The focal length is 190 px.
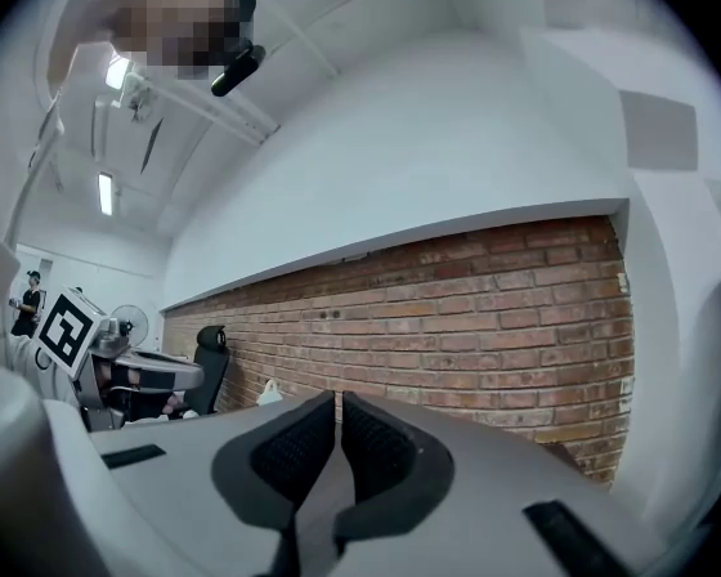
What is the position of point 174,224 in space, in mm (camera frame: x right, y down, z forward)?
(-3287, -1185, 2528)

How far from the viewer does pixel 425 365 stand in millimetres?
588

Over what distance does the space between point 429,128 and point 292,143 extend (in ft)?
2.997

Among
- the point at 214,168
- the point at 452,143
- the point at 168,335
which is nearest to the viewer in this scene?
the point at 452,143

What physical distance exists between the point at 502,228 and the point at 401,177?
37.7 centimetres

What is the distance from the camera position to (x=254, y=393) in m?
0.954

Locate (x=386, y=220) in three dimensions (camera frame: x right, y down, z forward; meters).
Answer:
(0.086, -0.218, 0.611)

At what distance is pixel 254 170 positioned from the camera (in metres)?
1.276

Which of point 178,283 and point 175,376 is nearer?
point 175,376

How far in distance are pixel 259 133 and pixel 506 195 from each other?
185.7 cm

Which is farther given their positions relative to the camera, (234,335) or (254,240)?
(234,335)

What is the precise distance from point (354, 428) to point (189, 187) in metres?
3.226

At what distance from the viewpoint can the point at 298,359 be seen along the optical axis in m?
0.842

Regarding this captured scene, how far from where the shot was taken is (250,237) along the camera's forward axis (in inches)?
40.82

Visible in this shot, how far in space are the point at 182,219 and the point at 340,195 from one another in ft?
11.373

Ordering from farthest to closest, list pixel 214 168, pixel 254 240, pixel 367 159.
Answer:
1. pixel 214 168
2. pixel 254 240
3. pixel 367 159

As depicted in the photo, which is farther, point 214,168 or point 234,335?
point 214,168

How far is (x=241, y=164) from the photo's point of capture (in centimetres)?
150.8

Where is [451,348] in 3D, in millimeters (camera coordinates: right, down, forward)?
(283, 183, 563)

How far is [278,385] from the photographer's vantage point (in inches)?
34.22

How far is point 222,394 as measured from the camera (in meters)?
1.137

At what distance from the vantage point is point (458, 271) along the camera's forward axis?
23.67 inches

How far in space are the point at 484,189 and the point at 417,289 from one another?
1.211 ft
